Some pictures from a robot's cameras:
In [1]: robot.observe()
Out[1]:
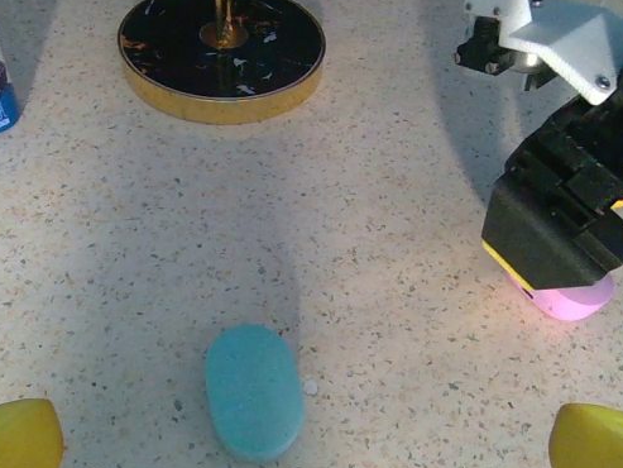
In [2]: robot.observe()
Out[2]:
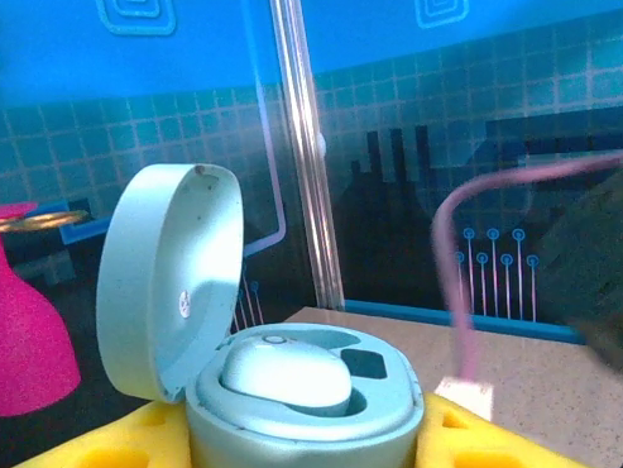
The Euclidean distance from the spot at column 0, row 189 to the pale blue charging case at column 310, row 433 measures 0.554 m.
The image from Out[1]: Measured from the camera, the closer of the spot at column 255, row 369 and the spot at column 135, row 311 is the spot at column 255, row 369.
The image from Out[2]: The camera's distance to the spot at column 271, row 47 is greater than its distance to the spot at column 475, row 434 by 0.753 m.
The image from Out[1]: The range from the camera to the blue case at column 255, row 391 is 0.210 m.
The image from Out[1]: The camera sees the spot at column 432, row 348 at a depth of 0.260 m.
